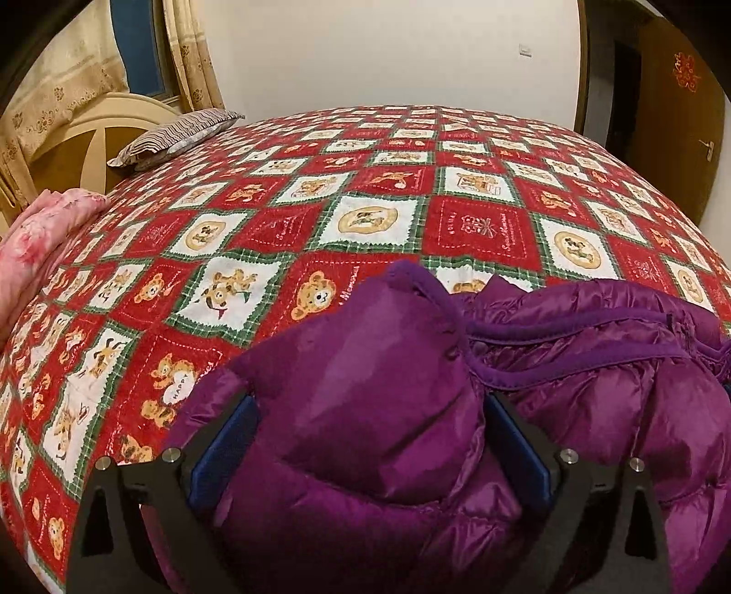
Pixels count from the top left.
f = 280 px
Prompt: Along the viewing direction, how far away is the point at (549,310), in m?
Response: It's about 0.124 metres away.

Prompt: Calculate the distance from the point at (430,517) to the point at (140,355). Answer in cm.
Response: That's roughly 20.9 centimetres.

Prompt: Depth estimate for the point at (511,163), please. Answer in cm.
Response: The depth is 33.5 centimetres.

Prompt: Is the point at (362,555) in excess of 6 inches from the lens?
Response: no

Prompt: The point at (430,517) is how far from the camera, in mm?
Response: Looks like 73 millimetres.

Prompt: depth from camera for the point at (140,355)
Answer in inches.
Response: Maybe 6.2 inches.

